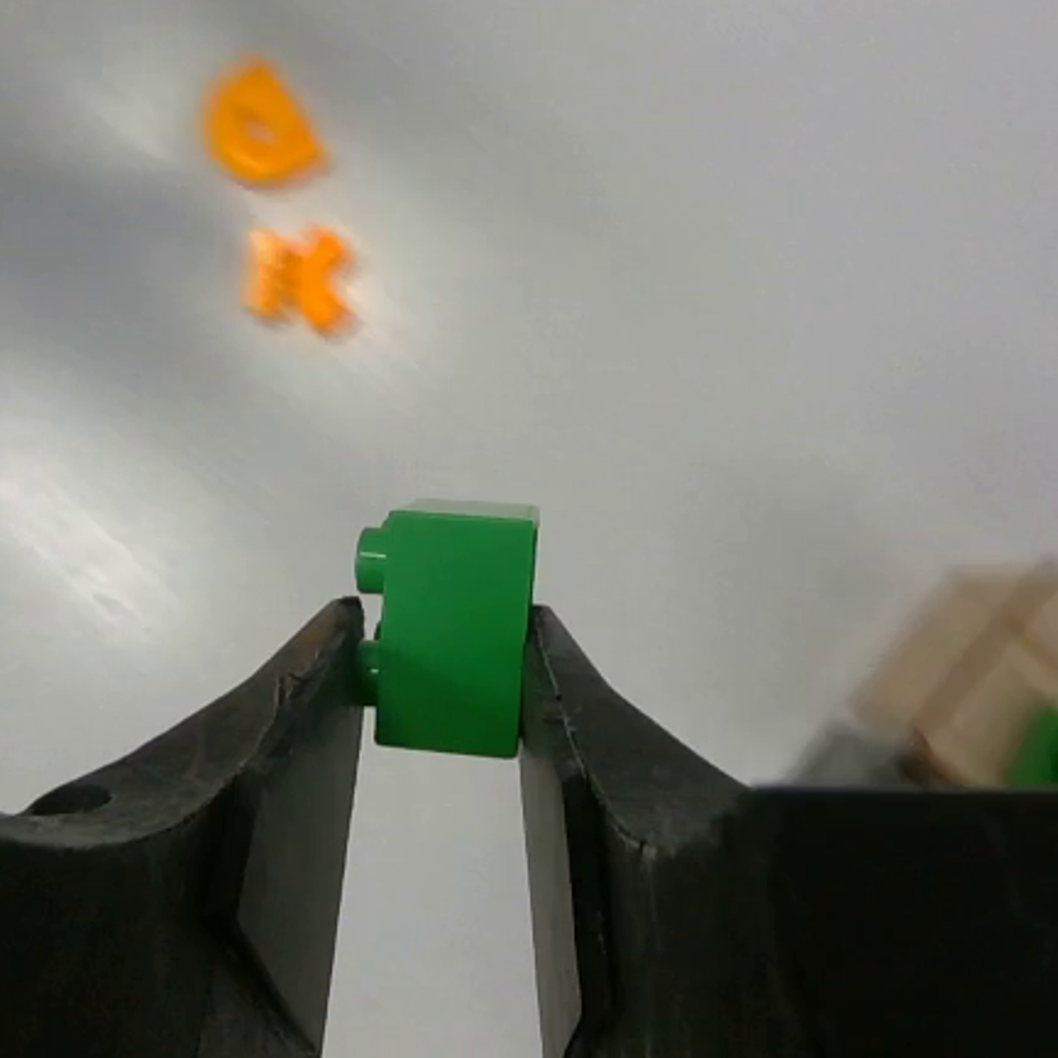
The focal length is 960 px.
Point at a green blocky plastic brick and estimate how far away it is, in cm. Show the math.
Location: (450, 565)
Edges: (428, 748), (451, 504)
Size in the image = √((451 - 428)² + (748 - 504)²) = 245 px
Actual size ≈ 3.2 cm
Distance = focal length · actual size / size in the image = 960 · 3.2 / 245 = 12.5 cm
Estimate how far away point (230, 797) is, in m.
0.076
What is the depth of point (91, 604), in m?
0.385
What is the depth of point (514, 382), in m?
0.388
